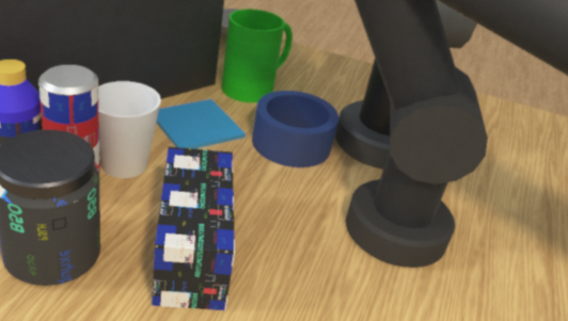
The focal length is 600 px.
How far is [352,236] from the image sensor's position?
61.2cm

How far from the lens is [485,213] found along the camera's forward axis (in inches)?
27.26

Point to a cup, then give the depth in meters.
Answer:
[126,132], 0.595 meters

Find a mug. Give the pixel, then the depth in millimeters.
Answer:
(253, 53), 769 millimeters

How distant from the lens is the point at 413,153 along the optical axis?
20.94 inches

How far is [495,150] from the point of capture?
31.84 inches

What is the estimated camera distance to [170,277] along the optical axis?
0.487m

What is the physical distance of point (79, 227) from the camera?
1.568 feet

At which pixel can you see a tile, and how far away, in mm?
[198, 125], 735 mm

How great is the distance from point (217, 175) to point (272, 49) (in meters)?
0.279

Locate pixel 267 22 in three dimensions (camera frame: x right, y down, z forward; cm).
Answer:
(-2.3, -18.7, 81.6)

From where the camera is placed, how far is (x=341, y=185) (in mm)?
692

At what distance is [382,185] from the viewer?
1.949ft

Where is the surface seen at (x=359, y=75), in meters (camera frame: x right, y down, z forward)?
(0.114, -0.131, 0.932)

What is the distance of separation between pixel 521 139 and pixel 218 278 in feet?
1.732
